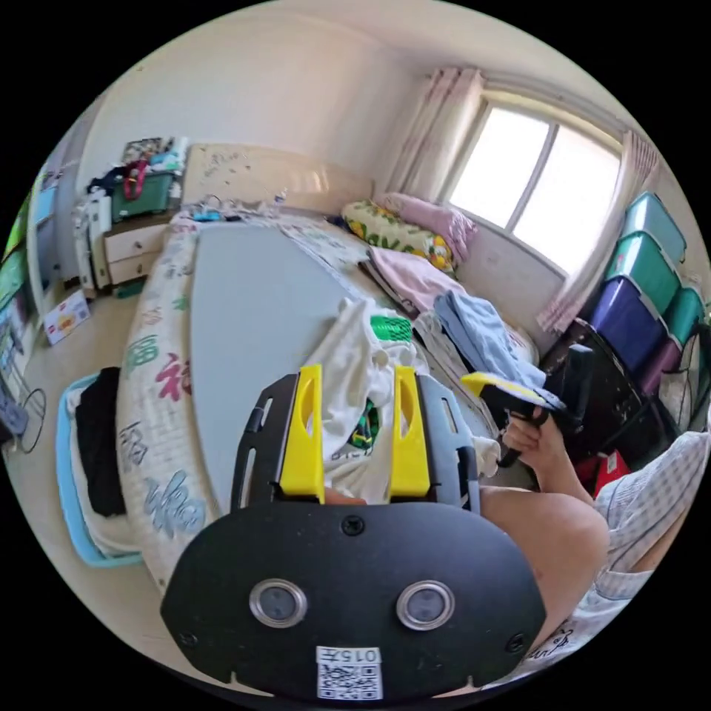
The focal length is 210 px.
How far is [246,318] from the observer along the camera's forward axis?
404mm

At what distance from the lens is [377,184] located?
6.244ft

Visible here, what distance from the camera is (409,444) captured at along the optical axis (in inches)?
2.92

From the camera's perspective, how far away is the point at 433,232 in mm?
1275

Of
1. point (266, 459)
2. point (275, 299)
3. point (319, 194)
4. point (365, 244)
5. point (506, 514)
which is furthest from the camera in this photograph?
point (319, 194)

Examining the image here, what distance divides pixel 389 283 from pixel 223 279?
564 millimetres

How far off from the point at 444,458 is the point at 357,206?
6.635ft

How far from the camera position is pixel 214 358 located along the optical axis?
30.6 centimetres

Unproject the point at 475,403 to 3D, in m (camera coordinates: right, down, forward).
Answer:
(0.273, 0.098, 0.442)

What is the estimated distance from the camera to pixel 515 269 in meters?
1.29

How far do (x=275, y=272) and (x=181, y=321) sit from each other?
1.135 ft

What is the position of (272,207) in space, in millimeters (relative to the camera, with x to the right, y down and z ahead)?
(-692, -1231, 1312)

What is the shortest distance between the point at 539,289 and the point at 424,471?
6.133 ft

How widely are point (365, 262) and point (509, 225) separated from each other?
5.241ft

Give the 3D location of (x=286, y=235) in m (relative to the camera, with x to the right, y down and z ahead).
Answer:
(-0.408, -0.708, 1.009)

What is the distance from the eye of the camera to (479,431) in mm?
378

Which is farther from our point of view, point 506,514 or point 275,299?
point 275,299

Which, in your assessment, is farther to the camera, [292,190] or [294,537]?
[292,190]

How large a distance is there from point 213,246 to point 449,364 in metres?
0.98

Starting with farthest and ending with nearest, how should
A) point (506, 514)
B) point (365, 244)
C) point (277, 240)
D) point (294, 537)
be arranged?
point (365, 244) > point (277, 240) > point (506, 514) > point (294, 537)

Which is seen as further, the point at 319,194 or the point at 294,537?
the point at 319,194

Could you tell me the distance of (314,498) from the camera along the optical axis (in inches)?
2.35

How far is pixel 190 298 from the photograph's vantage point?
0.42m
